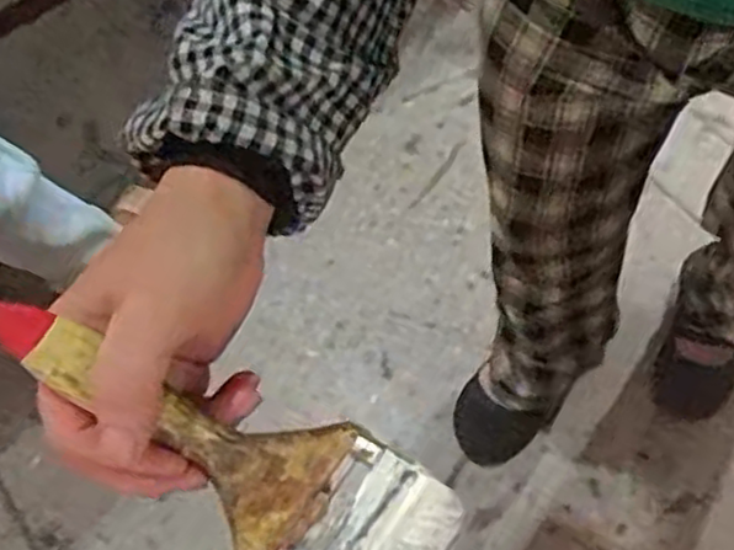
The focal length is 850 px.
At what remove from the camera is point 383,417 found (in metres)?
1.142

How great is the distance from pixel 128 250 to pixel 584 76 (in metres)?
0.410

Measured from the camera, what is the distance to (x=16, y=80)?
132.0cm

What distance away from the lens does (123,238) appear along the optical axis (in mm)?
320

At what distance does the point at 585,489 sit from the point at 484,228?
395 millimetres

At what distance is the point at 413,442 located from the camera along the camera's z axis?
3.684ft

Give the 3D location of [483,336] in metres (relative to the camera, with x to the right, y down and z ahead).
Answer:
(0.163, 0.087, 1.195)

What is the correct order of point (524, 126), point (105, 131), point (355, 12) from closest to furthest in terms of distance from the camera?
point (355, 12)
point (524, 126)
point (105, 131)

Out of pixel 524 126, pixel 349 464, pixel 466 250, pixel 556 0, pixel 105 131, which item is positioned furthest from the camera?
pixel 105 131

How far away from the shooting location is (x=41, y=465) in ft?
3.746

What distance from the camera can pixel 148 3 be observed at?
60.98 inches

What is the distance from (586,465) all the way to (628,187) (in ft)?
1.596

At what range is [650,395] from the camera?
1.099 meters

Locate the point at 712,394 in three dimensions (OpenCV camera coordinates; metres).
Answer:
(0.438, 0.152, 1.079)

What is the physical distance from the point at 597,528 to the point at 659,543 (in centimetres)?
7.5

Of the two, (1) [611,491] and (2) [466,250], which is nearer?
(1) [611,491]

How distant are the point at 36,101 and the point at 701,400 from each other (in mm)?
1089

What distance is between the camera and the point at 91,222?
1078 mm

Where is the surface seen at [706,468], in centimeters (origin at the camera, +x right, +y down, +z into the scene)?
(42.7, 24.4, 106.6)

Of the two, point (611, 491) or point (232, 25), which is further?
point (611, 491)

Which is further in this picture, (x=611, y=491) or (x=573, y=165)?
(x=611, y=491)

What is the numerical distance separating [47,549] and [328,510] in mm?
901

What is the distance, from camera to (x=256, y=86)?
337 millimetres
